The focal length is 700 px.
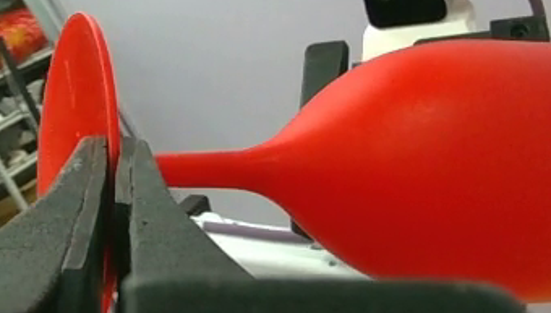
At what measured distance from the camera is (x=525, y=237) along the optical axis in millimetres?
178

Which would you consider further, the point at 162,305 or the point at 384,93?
the point at 384,93

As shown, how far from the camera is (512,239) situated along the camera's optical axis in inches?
7.03

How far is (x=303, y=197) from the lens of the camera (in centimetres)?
18.1

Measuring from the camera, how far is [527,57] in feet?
0.635

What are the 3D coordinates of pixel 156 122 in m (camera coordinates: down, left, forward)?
(-0.045, 0.159, 0.919)

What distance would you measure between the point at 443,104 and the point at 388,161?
0.064 feet

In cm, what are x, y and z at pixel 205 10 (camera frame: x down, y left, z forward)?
(-17.5, 8.5, 82.3)

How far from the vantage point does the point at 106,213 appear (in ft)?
0.353

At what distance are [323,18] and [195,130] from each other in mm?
235

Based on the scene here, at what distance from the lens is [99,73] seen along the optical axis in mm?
156

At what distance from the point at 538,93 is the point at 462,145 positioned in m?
0.025

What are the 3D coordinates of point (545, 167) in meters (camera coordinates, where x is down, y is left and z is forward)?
(0.002, -0.061, 0.176)

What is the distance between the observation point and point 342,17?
0.764 meters

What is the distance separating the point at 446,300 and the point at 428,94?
0.489 feet

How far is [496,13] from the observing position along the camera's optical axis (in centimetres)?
70.3

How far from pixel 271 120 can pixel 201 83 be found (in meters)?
0.099

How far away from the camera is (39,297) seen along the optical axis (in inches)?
2.55

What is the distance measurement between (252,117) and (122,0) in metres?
0.223
